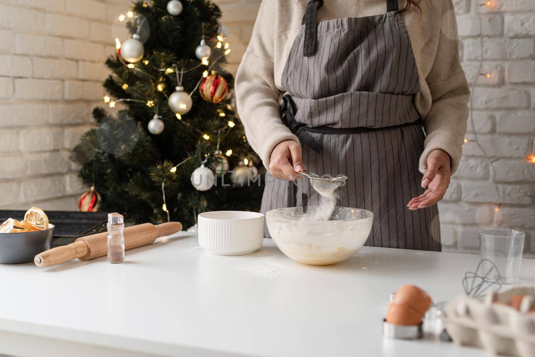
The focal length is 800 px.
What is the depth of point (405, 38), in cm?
195.7
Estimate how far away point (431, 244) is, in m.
2.022
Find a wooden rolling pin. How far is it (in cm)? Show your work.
Position in the image: (101, 243)
Edges: (33, 261), (181, 225)
Span in the image = sqrt((181 - 33)**2 + (261 - 225)**2) = 152 px
Actual span ~ 33.1 cm
Depth = focal length * actual span / span in the image = 800 * 33.1 / 152 = 174.2 cm
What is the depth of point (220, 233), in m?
1.743
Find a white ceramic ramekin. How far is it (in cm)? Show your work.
Position in the image: (230, 232)
Edges: (198, 232), (263, 232)
Span in the image = 263 - 198 = 65 px
Actual span ~ 14.2 cm
Depth = focal length * actual span / span in the image = 800 * 14.2 / 65 = 174.8 cm
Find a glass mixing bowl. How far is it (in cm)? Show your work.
Position in the image: (319, 234)
Edges: (270, 233), (369, 234)
Span in the image = sqrt((369 - 270)**2 + (234 - 233)**2) = 99 px
Actual span ~ 20.5 cm
Depth = focal length * actual span / span in the image = 800 * 20.5 / 99 = 165.7 cm
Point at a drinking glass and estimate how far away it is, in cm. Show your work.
Position in the image: (502, 253)
Edges: (496, 229), (510, 283)
Span in the image = sqrt((510 - 496)**2 + (283 - 229)**2) = 56 px
Actual span ~ 10.8 cm
Depth = focal length * actual span / span in the image = 800 * 10.8 / 56 = 154.3 cm
